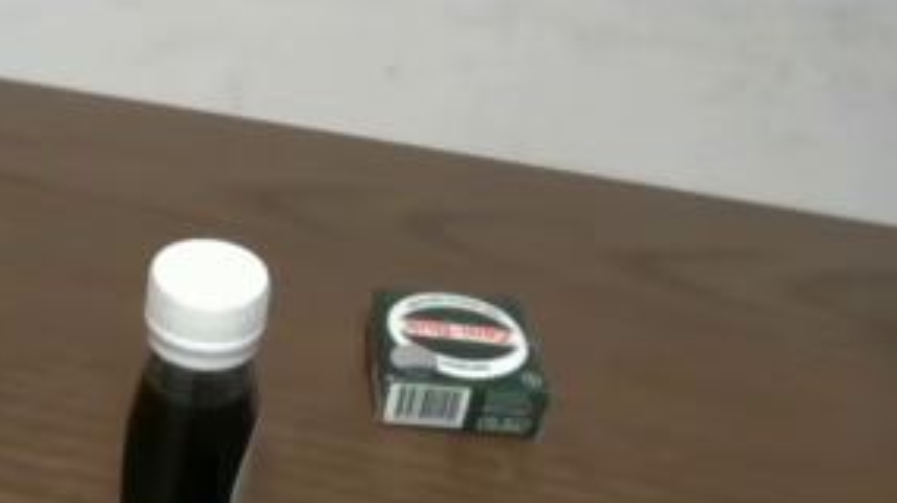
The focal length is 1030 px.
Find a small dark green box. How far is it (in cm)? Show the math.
Pixel: (457, 369)
Endpoints: (369, 353), (541, 371)
Size in the image = √((541 - 369)² + (371 - 353)²) = 173 px
Actual size ≈ 6.5 cm
Depth = focal length × actual size / size in the image = 1030 × 6.5 / 173 = 38.7 cm
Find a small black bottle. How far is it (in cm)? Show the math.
Pixel: (190, 432)
Endpoints: (130, 430), (251, 447)
Size in the image = √((251 - 130)² + (447 - 430)²) = 122 px
Actual size ≈ 3.2 cm
Depth = focal length × actual size / size in the image = 1030 × 3.2 / 122 = 27.0 cm
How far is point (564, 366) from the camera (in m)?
0.440
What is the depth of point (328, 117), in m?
0.607
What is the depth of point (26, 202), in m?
0.490
